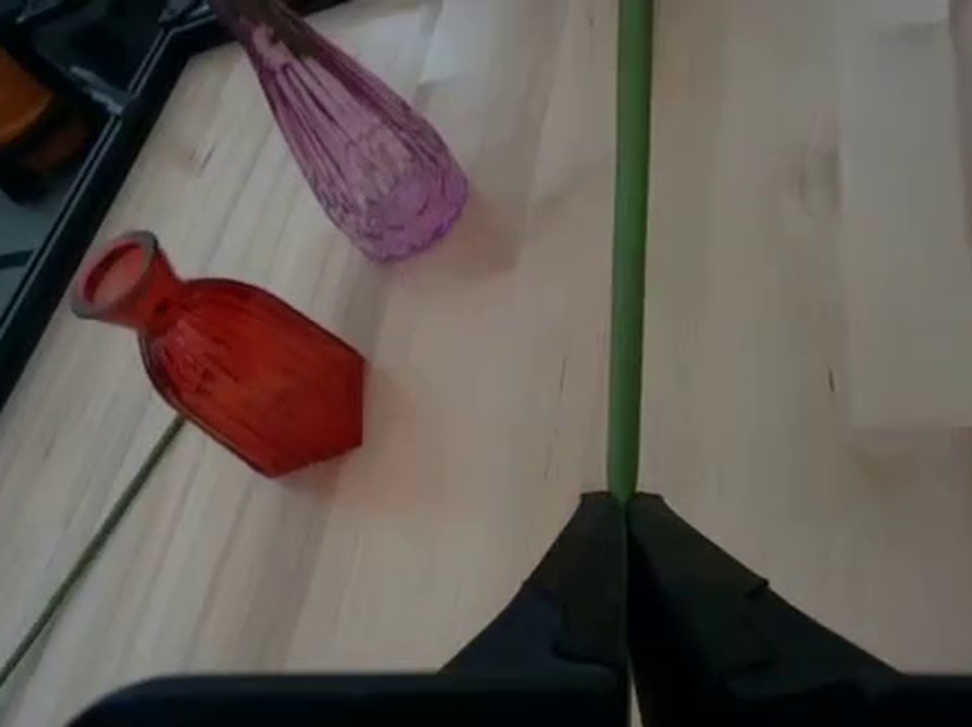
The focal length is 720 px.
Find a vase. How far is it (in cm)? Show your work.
Pixel: (254, 370)
Edges: (89, 265), (358, 444)
Size in the image = √((358 − 89)² + (444 − 265)²) = 323 px
Real size ≈ 11.8 cm
Distance = focal length × real size / size in the image = 720 × 11.8 / 323 = 26.3 cm
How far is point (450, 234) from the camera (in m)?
0.353
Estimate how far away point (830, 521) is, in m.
0.225
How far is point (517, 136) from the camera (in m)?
0.369
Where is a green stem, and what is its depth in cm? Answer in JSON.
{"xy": [92, 552], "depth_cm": 34.4}
